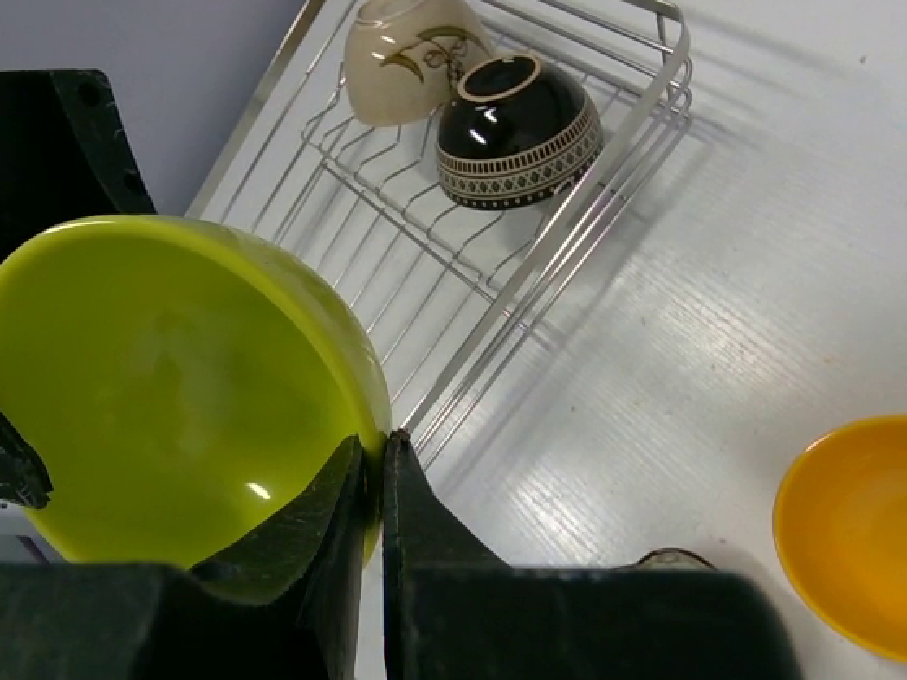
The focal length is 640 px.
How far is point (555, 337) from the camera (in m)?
0.461
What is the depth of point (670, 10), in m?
0.332
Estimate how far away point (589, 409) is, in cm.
43.8
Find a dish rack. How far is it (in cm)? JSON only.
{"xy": [449, 285], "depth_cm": 52.1}
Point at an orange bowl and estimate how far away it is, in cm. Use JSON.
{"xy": [839, 510], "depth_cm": 32.4}
